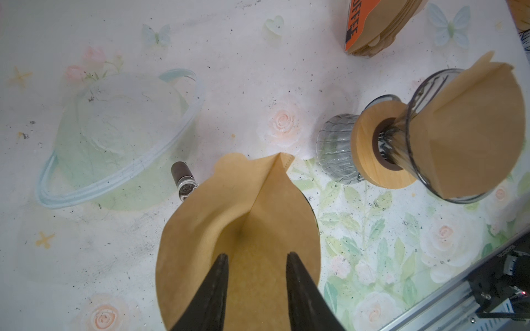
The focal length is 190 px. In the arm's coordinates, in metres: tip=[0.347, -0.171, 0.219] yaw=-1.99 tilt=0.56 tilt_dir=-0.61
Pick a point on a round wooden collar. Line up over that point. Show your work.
Round wooden collar: pixel (381, 173)
Spot straight below the gripper: (241, 204)
Error right in the image ≈ 0.162 m
Error up in the image ≈ 0.045 m
Image right, in the arm's axes = (cos(yaw), sin(yaw)) = (cos(-1.99), sin(-1.99)) = (-0.407, -0.913)
Image up, in the arm's axes = (-sin(yaw), cos(yaw)) = (0.913, -0.407)
Move = error right * image right + error up * image up = 0.162 * (-0.407, -0.913) + 0.045 * (0.913, -0.407) = (-0.025, -0.166) m
Target = tip + move = (0.347, -0.171) + (-0.025, -0.166) = (0.322, -0.337) m
Length of the move = sqrt((-0.025)^2 + (-0.166)^2) = 0.168 m
Lined up to begin with (within 0.02 m)? 0.168 >= 0.02, so no
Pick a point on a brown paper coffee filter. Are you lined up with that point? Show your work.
Brown paper coffee filter: pixel (468, 128)
Spot straight below the gripper: (241, 204)
Error right in the image ≈ 0.151 m
Error up in the image ≈ 0.073 m
Image right, in the arm's axes = (cos(yaw), sin(yaw)) = (cos(-1.99), sin(-1.99)) = (-0.407, -0.913)
Image up, in the arm's axes = (-sin(yaw), cos(yaw)) = (0.913, -0.407)
Move = error right * image right + error up * image up = 0.151 * (-0.407, -0.913) + 0.073 * (0.913, -0.407) = (0.005, -0.168) m
Target = tip + move = (0.347, -0.171) + (0.005, -0.168) = (0.352, -0.339) m
Length of the move = sqrt(0.005^2 + (-0.168)^2) = 0.168 m
Lined up (within 0.02 m)? 0.168 >= 0.02, so no
